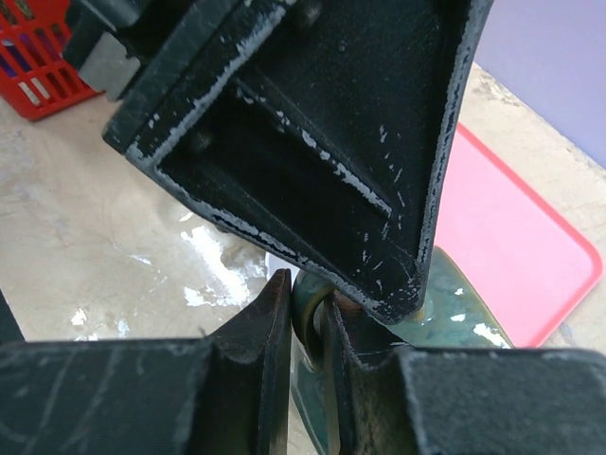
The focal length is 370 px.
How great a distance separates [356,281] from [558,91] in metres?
0.60

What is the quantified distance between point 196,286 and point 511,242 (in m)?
0.37

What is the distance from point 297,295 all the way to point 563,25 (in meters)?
0.58

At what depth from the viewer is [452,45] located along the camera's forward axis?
6.6cm

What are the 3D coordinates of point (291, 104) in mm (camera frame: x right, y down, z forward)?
(-4, -24, 71)

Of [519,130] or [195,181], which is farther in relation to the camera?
[519,130]

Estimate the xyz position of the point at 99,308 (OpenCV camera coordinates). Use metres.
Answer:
(-0.202, 0.072, 0.354)

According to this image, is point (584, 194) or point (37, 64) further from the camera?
point (584, 194)

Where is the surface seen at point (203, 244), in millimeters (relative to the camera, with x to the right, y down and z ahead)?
(-115, 12, 398)

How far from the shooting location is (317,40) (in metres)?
0.07

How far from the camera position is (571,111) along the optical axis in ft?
1.74

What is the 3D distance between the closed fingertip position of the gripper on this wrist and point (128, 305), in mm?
278

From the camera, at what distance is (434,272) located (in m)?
0.14

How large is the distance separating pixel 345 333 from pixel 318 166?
0.122ft

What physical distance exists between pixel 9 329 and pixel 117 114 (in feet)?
1.25

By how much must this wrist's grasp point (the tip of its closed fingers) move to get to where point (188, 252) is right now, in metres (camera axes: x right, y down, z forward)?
(-0.126, 0.002, 0.241)

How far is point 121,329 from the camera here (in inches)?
13.69

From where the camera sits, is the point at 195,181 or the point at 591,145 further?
the point at 591,145

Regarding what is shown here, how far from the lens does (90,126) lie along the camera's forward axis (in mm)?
445

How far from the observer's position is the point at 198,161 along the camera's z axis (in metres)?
0.07

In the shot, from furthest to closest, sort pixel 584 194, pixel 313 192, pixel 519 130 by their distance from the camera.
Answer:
pixel 519 130 > pixel 584 194 > pixel 313 192

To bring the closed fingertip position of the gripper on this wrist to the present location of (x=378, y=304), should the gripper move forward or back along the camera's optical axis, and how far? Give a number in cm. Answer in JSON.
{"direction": "back", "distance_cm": 4.8}

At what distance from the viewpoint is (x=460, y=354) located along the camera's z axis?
3.3 cm

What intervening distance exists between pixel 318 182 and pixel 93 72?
0.150 ft

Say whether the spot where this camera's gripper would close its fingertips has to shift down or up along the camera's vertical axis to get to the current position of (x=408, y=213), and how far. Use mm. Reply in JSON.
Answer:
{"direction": "up", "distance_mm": 23}

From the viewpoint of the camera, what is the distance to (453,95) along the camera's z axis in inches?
2.78

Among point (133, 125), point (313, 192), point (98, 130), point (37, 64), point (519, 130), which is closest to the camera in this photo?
point (133, 125)
